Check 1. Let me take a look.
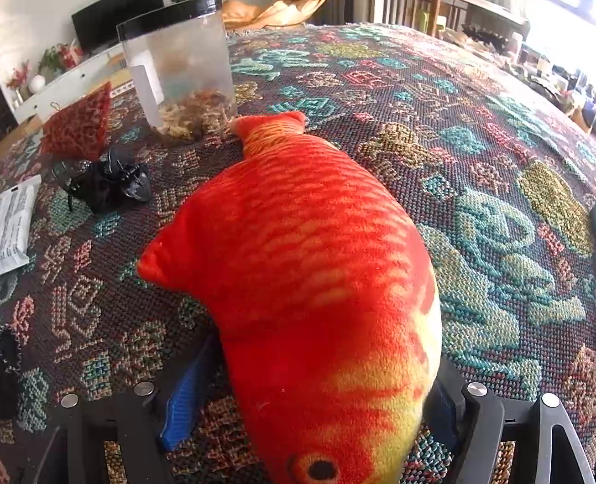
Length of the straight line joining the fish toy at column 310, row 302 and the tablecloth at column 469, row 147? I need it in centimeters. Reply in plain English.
distance from the fish toy at column 310, row 302 to the tablecloth at column 469, row 147 is roughly 21.2 centimetres
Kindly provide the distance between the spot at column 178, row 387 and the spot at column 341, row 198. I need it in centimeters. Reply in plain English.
The direct distance between the spot at column 178, row 387 and the spot at column 341, row 198 works out to 7.9 centimetres.
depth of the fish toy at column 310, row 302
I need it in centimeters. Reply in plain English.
The distance between the lens and the fish toy at column 310, row 302 is 7.6 centimetres.
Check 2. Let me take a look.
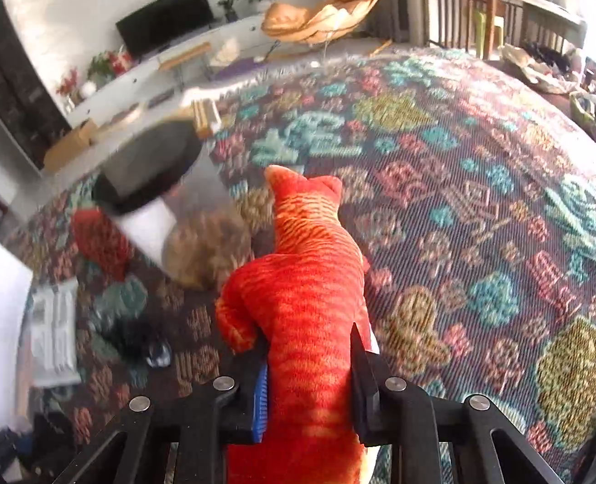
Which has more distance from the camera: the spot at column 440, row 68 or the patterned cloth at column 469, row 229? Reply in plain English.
Of the patterned cloth at column 469, row 229 and the spot at column 440, row 68, the one sitting further away is the spot at column 440, row 68.
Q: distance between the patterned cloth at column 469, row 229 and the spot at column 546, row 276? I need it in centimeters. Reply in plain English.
The patterned cloth at column 469, row 229 and the spot at column 546, row 276 are 8.1 centimetres apart.
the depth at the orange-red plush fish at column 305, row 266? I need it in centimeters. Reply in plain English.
The orange-red plush fish at column 305, row 266 sits 11.3 centimetres from the camera.
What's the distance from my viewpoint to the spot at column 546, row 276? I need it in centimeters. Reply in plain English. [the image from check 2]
The camera sees the spot at column 546, row 276 at a depth of 16.2 centimetres.
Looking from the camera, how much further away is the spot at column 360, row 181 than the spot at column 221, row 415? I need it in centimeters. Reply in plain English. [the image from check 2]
Taking the spot at column 221, row 415 as the reference, the spot at column 360, row 181 is farther away by 19.6 centimetres.
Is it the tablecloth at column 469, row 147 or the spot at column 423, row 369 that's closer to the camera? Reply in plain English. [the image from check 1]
Checking the tablecloth at column 469, row 147 against the spot at column 423, row 369, the one with less depth is the spot at column 423, row 369.
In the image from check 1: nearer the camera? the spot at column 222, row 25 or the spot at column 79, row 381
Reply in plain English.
Of the spot at column 222, row 25 and the spot at column 79, row 381, the one in front from the camera's view is the spot at column 79, row 381.
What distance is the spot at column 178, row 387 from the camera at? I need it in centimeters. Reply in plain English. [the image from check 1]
The spot at column 178, row 387 appears at a camera distance of 7.2 centimetres.
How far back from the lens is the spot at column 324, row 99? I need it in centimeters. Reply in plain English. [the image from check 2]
Measured from the camera, the spot at column 324, row 99 is 37.0 centimetres away.
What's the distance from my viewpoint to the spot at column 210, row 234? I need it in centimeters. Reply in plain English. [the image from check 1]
The picture puts the spot at column 210, row 234 at a depth of 9.9 centimetres.
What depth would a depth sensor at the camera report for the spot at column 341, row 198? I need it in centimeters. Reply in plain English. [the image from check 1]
The depth of the spot at column 341, row 198 is 9.1 centimetres.
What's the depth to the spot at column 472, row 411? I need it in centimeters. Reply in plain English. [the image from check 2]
The distance between the lens and the spot at column 472, row 411 is 5.6 centimetres.
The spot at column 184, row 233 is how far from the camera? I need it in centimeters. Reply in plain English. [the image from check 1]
The spot at column 184, row 233 appears at a camera distance of 10.5 centimetres.
